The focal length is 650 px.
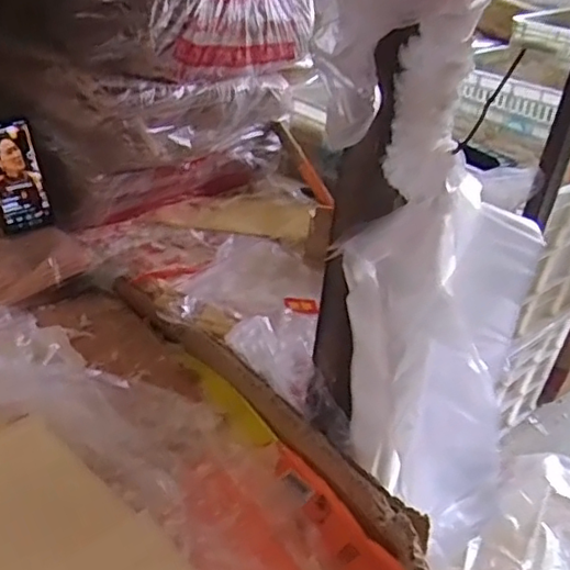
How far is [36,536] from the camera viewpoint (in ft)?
1.86

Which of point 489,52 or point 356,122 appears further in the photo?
point 489,52

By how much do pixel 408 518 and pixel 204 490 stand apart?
0.21m

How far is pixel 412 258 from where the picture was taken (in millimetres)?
474

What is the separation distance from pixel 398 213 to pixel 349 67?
0.11 m

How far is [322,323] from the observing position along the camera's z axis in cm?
60.8

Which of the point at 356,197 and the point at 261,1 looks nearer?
the point at 356,197

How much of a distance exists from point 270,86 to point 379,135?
634 millimetres

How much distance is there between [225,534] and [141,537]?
0.07 meters

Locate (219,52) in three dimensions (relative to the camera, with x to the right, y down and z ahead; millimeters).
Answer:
(-97, -341, 958)

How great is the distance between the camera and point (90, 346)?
780 millimetres

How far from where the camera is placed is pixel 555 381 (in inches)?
63.27

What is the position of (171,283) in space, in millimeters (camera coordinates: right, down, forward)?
(-147, -1, 835)

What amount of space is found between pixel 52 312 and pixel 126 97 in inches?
11.79

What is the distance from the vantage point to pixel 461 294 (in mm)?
549

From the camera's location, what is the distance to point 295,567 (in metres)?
0.57

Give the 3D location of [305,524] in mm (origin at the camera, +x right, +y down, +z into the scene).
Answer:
(20, 231, 615)

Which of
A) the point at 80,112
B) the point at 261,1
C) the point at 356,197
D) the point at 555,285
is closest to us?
the point at 356,197

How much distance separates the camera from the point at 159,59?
2.824 ft

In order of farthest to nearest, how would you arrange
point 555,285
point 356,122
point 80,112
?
point 555,285
point 80,112
point 356,122

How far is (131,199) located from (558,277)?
78.1 centimetres

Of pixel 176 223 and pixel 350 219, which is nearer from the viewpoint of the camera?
pixel 350 219

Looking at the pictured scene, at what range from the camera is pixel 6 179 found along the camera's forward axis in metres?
0.90
